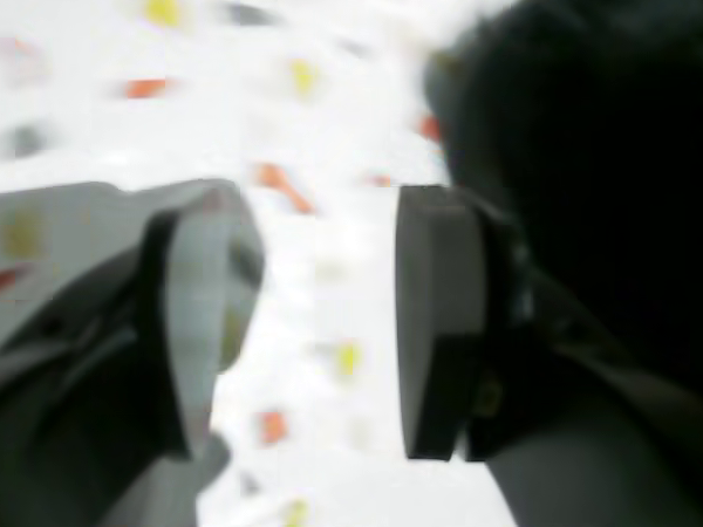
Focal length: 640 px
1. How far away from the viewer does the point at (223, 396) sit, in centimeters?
14.2 centimeters
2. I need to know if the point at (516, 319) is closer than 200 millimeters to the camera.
Yes
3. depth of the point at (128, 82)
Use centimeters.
13.6 centimeters
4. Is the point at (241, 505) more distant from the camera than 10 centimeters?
Yes
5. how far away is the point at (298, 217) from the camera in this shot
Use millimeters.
158 millimeters
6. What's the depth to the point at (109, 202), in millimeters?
133 millimeters
